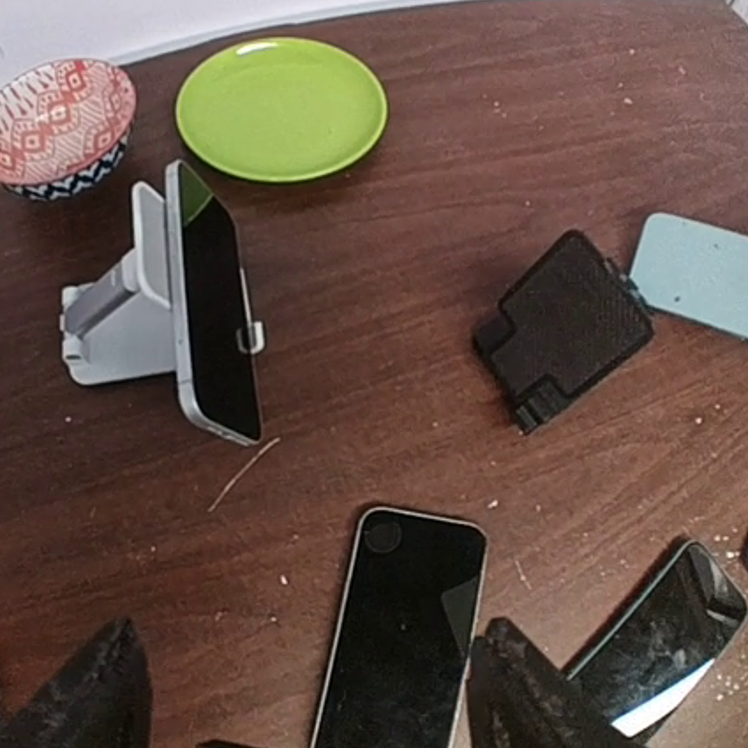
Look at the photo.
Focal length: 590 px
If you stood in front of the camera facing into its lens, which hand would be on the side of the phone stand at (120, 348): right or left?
right
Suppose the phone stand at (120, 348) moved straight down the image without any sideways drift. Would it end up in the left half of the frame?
yes
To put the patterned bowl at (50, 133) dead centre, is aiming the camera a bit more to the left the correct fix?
yes
